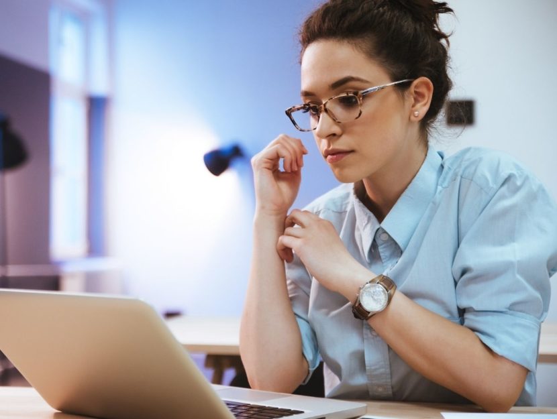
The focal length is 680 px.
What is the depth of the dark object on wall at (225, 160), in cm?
377.0
